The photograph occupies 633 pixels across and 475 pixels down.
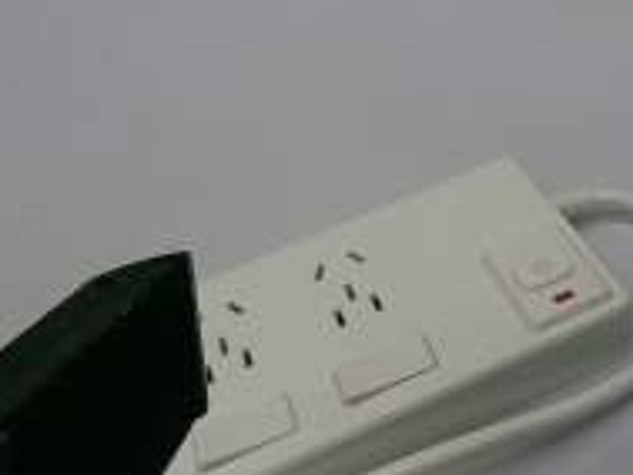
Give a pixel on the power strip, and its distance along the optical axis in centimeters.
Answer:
[390,332], 22.5 centimeters

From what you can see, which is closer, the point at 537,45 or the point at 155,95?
the point at 537,45

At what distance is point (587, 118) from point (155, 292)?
26.4 cm

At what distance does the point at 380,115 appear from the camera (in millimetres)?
351

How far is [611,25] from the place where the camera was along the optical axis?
35.2cm

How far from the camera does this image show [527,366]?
0.208 meters

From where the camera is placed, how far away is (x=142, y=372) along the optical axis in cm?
8.6

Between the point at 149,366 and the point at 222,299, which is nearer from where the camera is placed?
the point at 149,366

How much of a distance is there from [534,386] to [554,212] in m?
0.062

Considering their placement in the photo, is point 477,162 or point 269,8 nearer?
point 477,162

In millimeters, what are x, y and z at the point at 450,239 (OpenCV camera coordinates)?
(46, 1, 245)

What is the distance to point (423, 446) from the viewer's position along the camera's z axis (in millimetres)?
214

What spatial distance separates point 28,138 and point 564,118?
0.288 m

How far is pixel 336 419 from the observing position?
0.209m

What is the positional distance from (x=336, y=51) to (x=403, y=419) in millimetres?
252

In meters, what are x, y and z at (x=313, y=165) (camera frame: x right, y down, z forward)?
(0.000, -0.033, 0.339)

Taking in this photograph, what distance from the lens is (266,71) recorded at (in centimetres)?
41.2

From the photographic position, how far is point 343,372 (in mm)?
218
